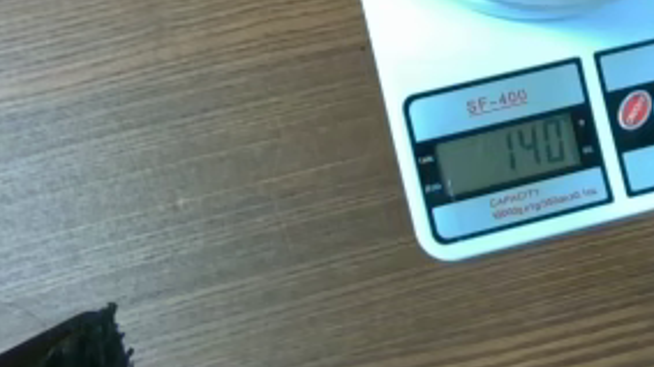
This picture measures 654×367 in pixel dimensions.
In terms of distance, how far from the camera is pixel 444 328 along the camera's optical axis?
0.288 m

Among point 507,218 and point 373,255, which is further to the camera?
point 373,255

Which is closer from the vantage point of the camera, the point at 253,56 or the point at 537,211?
the point at 537,211

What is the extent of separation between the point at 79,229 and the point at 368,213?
107 mm

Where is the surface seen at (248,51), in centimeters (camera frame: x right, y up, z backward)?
(-3.0, 5.2, -30.5)

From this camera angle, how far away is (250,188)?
0.301 meters

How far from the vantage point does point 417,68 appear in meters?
0.272

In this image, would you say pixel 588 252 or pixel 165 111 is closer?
pixel 588 252

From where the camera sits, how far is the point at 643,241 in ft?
0.912

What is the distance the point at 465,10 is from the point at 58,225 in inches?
6.76

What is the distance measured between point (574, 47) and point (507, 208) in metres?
0.065

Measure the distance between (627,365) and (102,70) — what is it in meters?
0.232

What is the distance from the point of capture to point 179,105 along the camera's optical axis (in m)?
0.308

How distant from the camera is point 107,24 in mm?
314

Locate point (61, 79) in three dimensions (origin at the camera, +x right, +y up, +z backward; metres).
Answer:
(-0.100, 0.041, -0.315)

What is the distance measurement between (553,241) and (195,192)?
138 mm

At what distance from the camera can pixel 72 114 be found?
0.313 meters

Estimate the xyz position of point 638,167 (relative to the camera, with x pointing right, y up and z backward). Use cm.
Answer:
(11.5, 0.5, -26.3)

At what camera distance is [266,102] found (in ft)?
0.992

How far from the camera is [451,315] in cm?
28.7

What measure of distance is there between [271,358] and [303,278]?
0.102 ft
